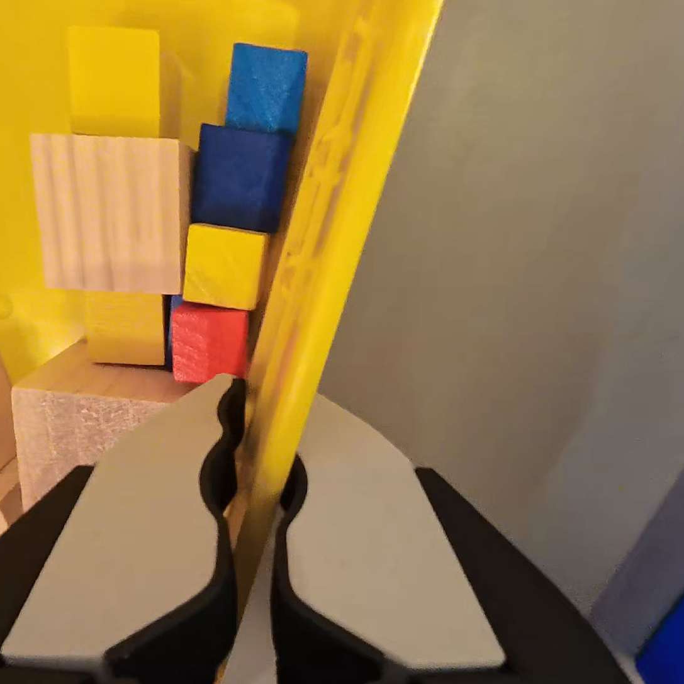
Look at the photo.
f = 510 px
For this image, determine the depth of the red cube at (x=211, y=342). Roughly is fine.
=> 14 centimeters.
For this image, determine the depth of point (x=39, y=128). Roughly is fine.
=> 16 centimeters.
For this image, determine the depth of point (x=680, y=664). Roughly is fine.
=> 21 centimeters.
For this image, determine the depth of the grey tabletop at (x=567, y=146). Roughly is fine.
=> 18 centimeters.
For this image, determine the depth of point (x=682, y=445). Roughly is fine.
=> 21 centimeters.
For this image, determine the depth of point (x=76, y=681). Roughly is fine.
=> 5 centimeters.
